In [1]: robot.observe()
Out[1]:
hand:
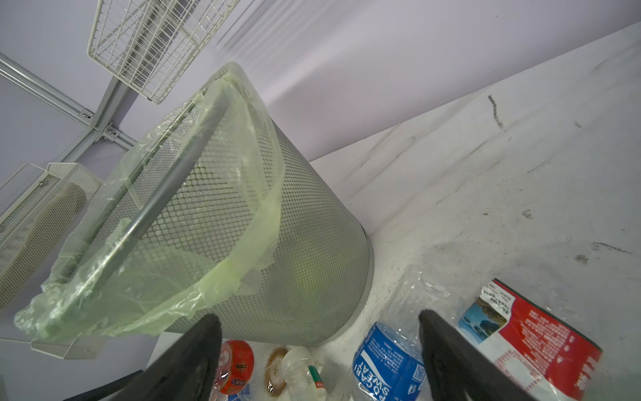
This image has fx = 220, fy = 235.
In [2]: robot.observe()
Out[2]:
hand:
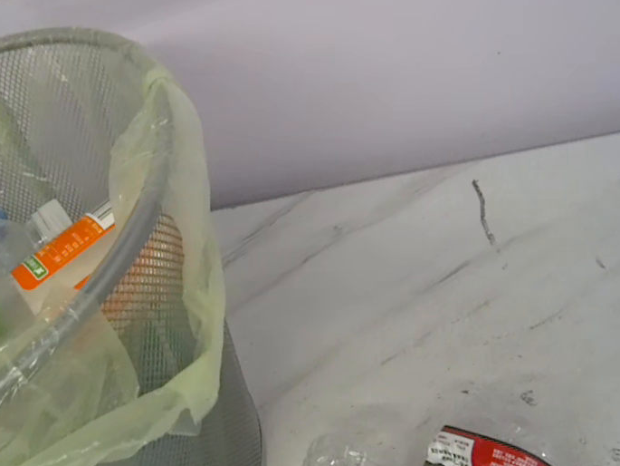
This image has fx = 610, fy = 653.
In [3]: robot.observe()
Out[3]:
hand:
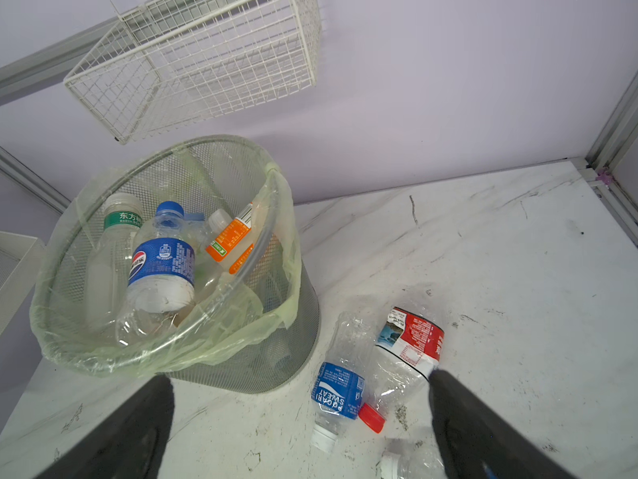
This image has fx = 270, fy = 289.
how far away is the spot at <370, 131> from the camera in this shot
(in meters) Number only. 0.509
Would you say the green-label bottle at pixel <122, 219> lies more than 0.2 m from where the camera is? yes
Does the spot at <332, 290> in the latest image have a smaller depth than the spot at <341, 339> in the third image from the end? no
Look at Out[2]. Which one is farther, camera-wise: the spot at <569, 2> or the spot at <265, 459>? spot at <569, 2>
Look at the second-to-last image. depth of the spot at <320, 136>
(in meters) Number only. 0.610
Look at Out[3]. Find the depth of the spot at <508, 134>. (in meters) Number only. 0.513
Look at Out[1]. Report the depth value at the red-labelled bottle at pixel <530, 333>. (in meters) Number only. 0.174
